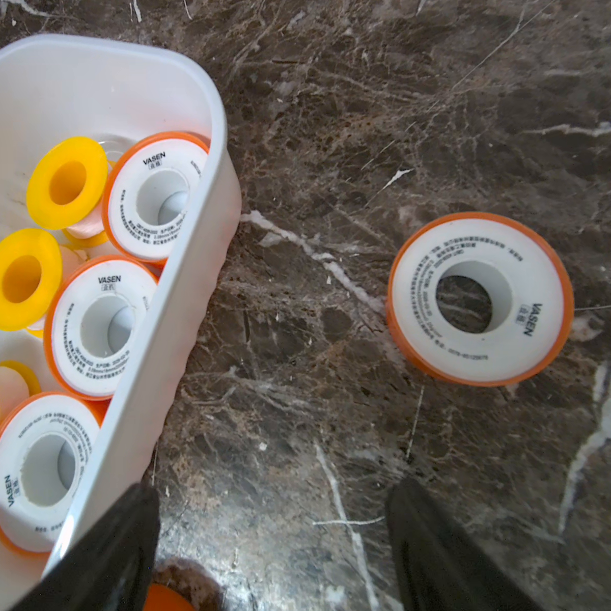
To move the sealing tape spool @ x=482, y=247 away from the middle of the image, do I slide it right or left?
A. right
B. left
A.
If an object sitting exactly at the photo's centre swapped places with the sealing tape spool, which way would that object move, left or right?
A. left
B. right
B.
